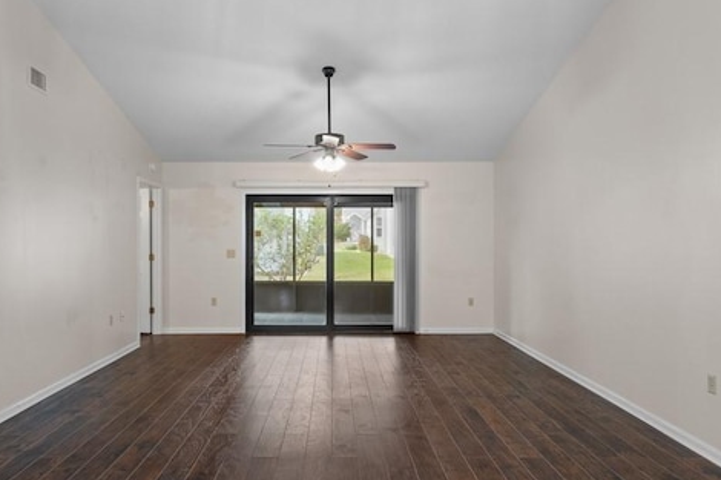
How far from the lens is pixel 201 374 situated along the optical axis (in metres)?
4.78

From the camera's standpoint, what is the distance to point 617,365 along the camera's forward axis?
13.2 feet

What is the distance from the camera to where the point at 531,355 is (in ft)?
18.9

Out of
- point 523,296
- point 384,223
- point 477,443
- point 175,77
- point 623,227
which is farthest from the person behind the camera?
point 384,223

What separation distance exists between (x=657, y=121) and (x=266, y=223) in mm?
4967

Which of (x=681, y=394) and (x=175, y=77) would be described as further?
(x=175, y=77)

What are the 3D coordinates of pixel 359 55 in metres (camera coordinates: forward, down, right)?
(4.75, -1.70, -0.02)

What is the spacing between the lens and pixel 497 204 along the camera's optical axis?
23.3ft

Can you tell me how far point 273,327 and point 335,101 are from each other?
10.8 ft

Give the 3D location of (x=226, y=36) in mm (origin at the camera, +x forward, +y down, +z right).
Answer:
(4428, -1776, -1175)

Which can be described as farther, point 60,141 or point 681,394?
point 60,141

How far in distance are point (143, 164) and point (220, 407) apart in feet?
12.1

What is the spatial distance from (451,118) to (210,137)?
9.62ft

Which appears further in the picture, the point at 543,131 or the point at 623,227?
the point at 543,131

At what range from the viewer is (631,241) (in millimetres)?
3885

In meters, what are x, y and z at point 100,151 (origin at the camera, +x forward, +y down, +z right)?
(5.07, -0.90, -2.64)

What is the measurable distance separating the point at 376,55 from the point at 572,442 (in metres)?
3.52

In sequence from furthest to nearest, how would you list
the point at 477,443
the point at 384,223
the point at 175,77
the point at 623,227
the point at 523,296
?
the point at 384,223 > the point at 523,296 > the point at 175,77 > the point at 623,227 > the point at 477,443

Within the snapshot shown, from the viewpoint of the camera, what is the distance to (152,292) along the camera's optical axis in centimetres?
686

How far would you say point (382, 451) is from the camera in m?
3.01

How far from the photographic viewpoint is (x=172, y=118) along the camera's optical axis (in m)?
5.83

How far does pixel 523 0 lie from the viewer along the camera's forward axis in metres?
4.16

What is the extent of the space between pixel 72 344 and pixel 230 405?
5.68 feet
